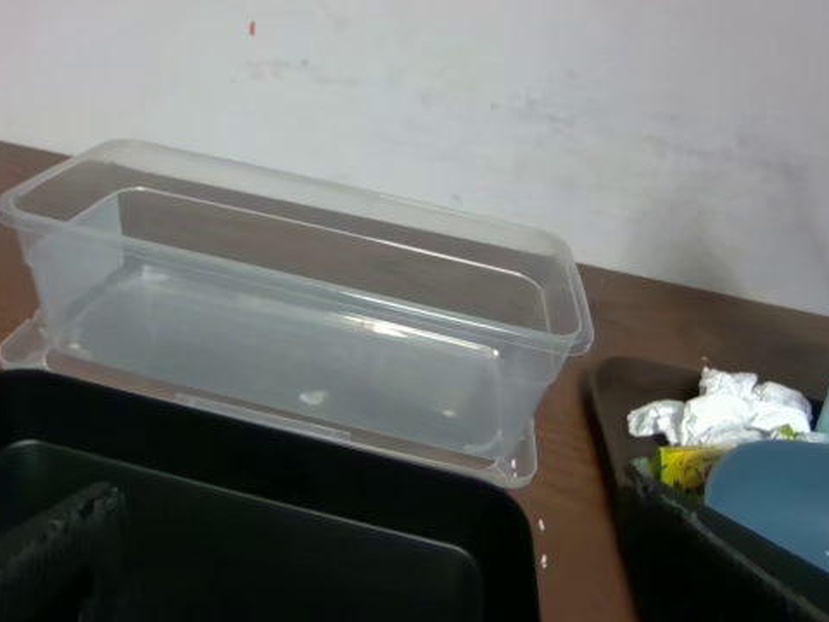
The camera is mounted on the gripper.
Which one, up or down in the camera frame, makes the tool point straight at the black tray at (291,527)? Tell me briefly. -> In the picture, down.
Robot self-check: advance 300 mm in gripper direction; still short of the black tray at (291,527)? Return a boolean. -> false
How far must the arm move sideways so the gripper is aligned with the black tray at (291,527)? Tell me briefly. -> Approximately 38 mm left.
